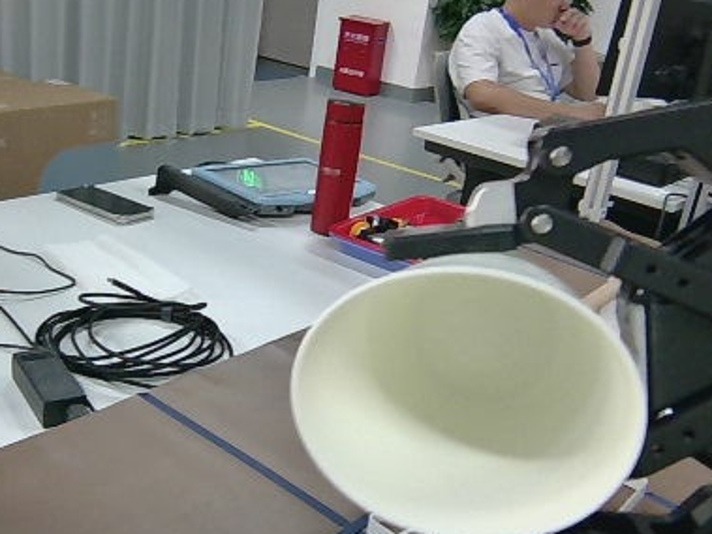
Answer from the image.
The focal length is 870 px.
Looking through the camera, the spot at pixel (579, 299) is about 237 millimetres away.
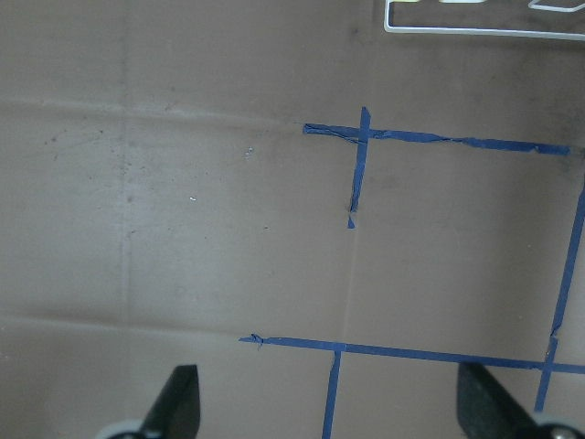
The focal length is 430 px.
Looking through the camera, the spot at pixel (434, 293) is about 475 millimetres away.
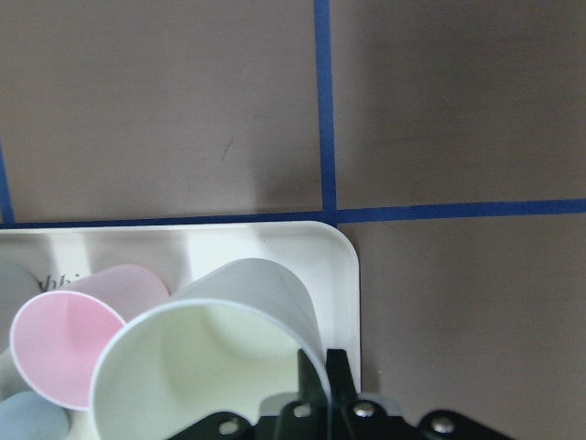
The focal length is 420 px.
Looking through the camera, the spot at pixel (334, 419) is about 122 millimetres away.
